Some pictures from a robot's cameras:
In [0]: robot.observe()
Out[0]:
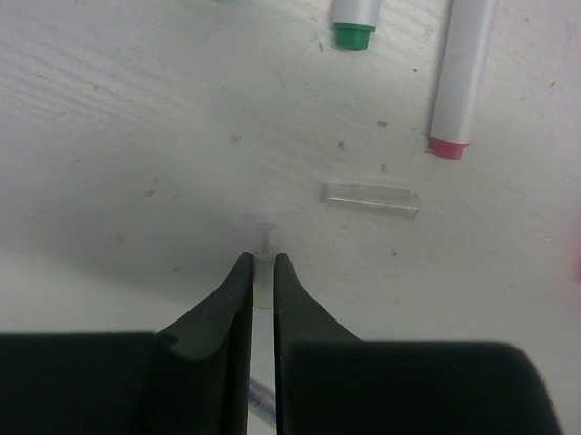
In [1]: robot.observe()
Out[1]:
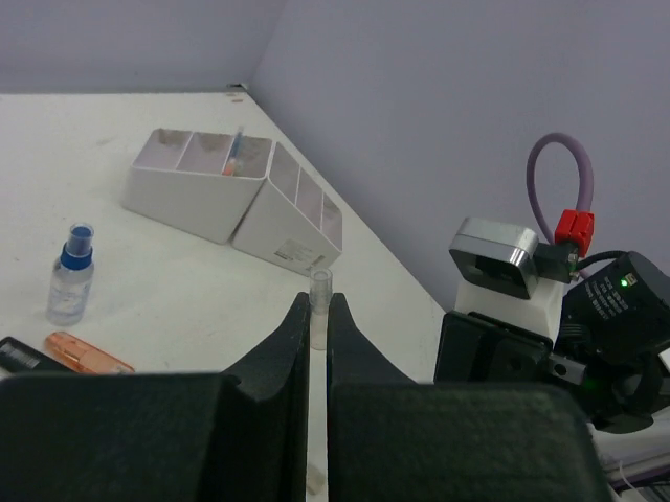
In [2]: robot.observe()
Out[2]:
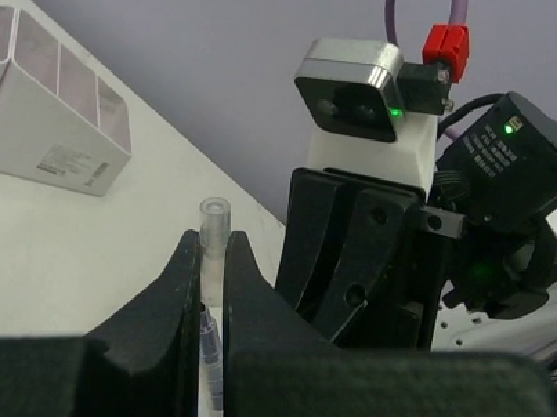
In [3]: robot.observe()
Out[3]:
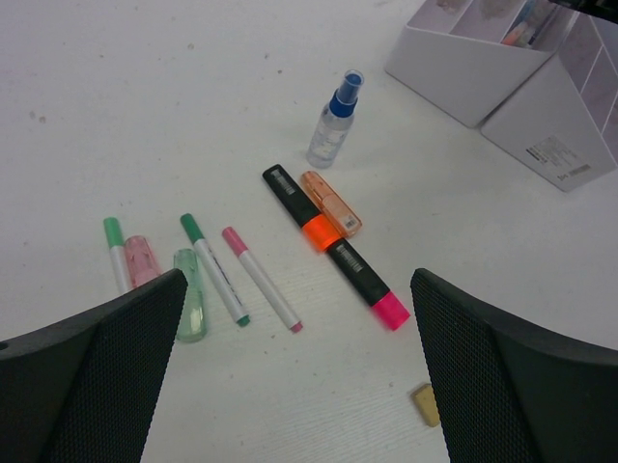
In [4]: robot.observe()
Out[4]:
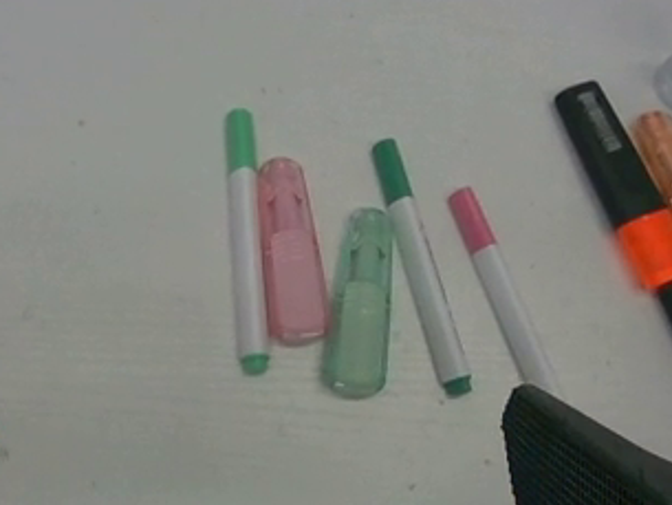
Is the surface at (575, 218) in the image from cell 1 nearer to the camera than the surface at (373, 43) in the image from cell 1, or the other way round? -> surface at (575, 218) in the image from cell 1
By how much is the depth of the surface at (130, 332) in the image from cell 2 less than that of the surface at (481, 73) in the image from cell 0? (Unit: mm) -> 47
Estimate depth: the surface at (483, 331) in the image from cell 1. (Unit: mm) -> 228
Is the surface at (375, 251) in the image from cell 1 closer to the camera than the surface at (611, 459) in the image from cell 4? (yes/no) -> no
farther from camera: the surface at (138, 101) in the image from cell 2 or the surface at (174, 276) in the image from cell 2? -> surface at (138, 101) in the image from cell 2
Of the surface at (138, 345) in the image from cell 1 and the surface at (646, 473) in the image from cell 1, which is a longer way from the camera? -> surface at (646, 473) in the image from cell 1
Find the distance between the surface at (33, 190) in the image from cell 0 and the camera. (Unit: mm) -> 138
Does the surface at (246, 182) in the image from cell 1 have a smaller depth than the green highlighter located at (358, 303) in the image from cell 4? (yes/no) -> no
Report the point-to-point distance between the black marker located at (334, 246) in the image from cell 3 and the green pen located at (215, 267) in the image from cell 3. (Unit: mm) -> 119
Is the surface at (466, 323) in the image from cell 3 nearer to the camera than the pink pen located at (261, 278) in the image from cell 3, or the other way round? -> surface at (466, 323) in the image from cell 3
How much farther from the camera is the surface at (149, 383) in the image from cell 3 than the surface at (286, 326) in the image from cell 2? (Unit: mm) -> 33
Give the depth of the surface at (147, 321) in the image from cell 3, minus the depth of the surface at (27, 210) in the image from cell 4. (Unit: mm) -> -266
